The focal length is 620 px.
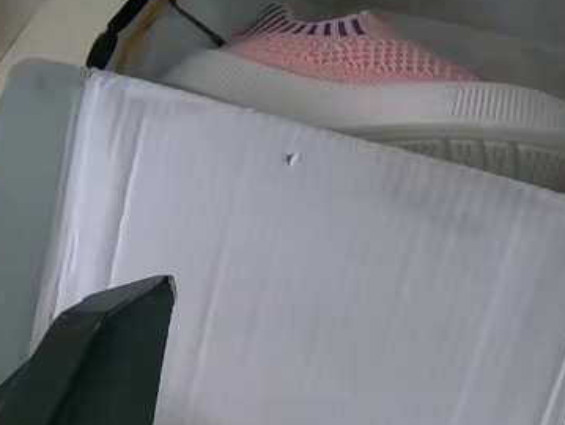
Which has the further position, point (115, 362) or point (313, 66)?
point (313, 66)

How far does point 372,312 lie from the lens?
16.8 centimetres

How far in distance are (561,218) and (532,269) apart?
0.050ft

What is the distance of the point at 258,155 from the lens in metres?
0.179

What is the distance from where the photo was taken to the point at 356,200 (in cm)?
17.0

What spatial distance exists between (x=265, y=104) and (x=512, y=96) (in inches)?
3.08

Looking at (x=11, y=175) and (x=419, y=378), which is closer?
(x=419, y=378)

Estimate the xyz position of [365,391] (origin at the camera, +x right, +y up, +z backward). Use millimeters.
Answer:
(23, -50, -168)

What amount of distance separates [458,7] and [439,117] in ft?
0.324

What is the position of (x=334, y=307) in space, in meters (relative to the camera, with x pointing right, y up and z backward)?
(0.015, -0.027, -0.171)

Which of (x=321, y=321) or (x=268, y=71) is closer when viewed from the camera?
(x=321, y=321)

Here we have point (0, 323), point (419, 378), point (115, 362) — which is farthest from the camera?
point (0, 323)

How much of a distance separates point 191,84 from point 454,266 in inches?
4.22

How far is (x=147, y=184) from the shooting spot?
0.625 feet

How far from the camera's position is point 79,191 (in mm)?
198

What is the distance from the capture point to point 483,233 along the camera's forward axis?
0.525 feet

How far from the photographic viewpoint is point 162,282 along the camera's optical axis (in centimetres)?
10.2

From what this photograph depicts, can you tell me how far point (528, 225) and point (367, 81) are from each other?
0.075m

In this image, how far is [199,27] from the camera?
23.9 centimetres

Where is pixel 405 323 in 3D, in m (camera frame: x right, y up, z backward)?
(0.034, -0.030, -0.166)

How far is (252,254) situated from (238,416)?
4.8 centimetres

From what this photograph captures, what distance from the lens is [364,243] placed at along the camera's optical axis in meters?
0.170

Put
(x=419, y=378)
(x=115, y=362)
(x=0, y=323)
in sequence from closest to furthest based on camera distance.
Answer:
(x=115, y=362) → (x=419, y=378) → (x=0, y=323)
